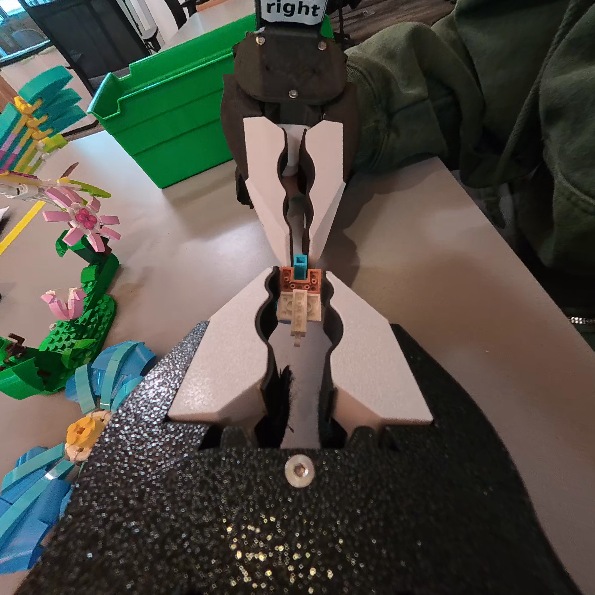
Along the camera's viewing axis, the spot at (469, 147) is 25.5 cm out.
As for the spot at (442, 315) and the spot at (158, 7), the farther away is the spot at (158, 7).
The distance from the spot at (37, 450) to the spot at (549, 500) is 28.0 cm.
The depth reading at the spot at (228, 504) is 4.5 cm.
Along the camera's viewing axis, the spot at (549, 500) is 10.8 cm out.
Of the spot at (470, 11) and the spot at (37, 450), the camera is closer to the spot at (37, 450).
